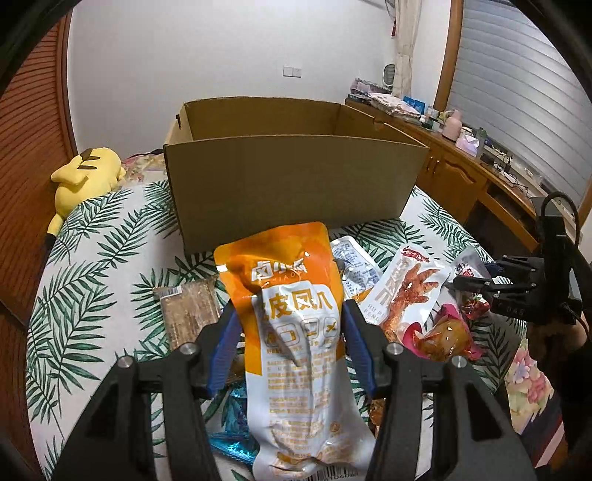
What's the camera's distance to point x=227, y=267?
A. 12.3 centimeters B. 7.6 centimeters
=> A
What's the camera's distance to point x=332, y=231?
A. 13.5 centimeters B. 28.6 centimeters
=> B
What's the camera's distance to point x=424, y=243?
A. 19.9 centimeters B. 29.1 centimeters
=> B
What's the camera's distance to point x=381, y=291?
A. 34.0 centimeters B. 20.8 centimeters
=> B
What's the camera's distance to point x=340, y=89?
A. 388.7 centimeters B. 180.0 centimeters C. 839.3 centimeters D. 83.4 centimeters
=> B
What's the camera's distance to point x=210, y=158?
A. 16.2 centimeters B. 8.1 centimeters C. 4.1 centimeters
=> A
